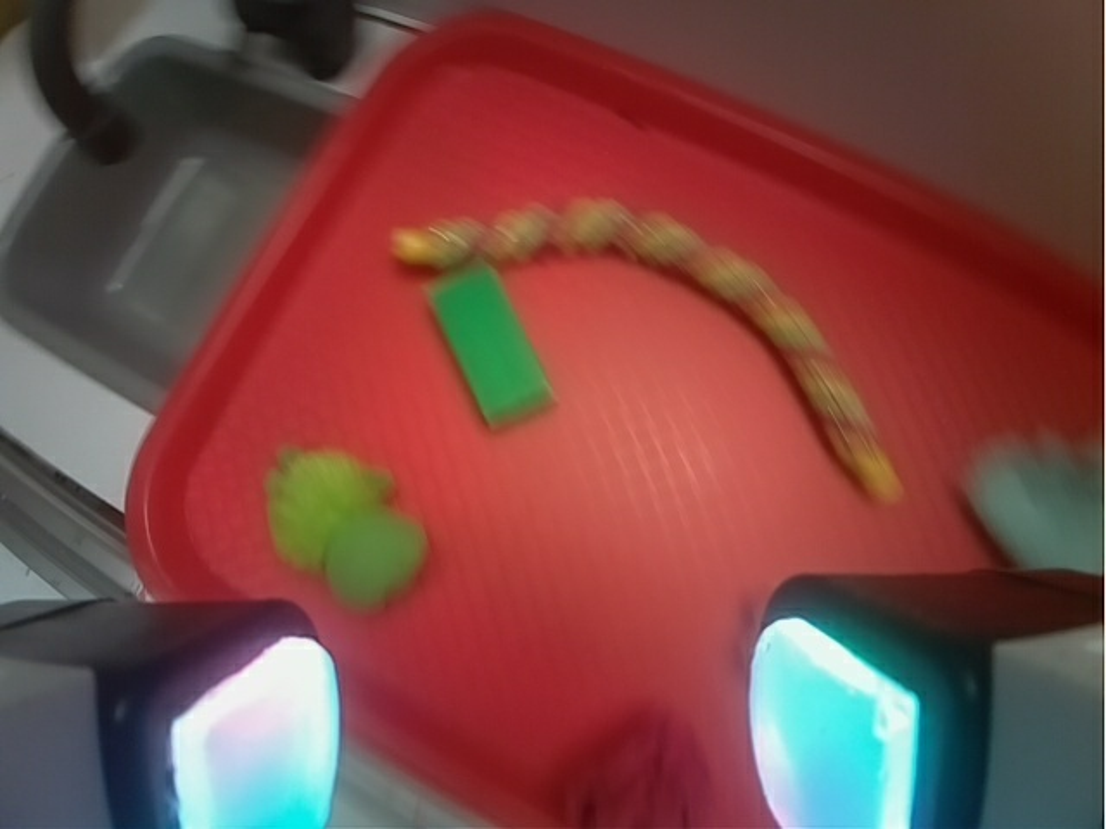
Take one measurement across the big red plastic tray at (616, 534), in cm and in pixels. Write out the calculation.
True span ~ 30.5 cm
Opposite edges: (414, 771), (804, 134)
Span in the image = sqrt((804 - 414)**2 + (771 - 134)**2) = 747 px
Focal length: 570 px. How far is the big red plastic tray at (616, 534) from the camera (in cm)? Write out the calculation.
Depth = focal length * true span / span in the image = 570 * 30.5 / 747 = 23.3 cm
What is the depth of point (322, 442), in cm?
24.0
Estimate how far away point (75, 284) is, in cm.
26.7
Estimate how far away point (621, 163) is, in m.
0.257
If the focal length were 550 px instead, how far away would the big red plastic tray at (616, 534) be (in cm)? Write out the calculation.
Depth = focal length * true span / span in the image = 550 * 30.5 / 747 = 22.5 cm
